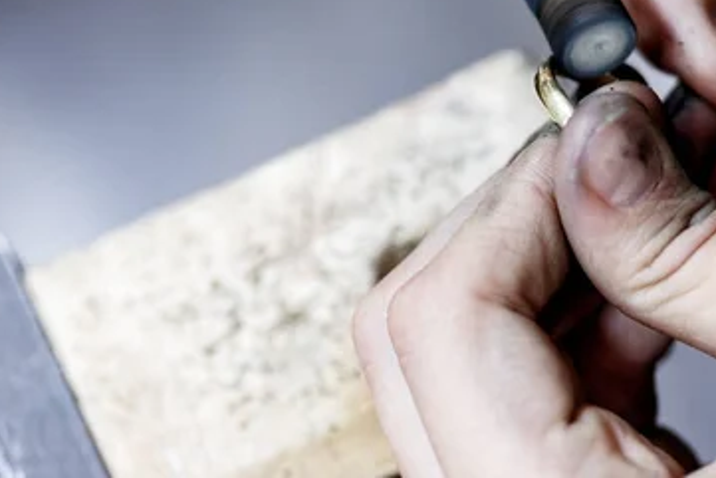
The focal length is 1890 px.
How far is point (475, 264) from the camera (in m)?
0.268
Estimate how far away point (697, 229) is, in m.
0.261
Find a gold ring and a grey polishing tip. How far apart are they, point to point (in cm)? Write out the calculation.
Gold ring: at (562, 98), depth ~ 29.0 cm
Grey polishing tip: at (576, 4), depth ~ 28.3 cm
Offset across the image ~ 1.4 cm
Depth offset = 29.0 - 28.3 = 0.7 cm
Straight-line distance = sqrt(offset across the image**2 + depth offset**2) = sqrt(1.4**2 + 0.7**2) = 1.6 cm
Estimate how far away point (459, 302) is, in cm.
26.4
